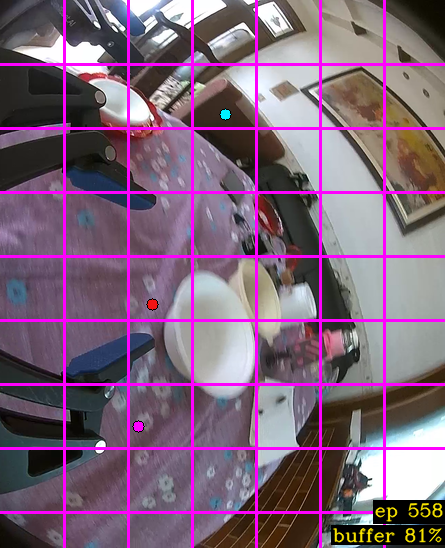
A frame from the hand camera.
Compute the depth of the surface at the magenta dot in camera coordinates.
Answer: Approx. 16.4 centimeters
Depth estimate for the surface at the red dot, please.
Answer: Approx. 24.4 centimeters
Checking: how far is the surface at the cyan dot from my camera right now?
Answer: Approx. 119.6 centimeters
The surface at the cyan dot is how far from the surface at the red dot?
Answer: Approx. 150.3 centimeters
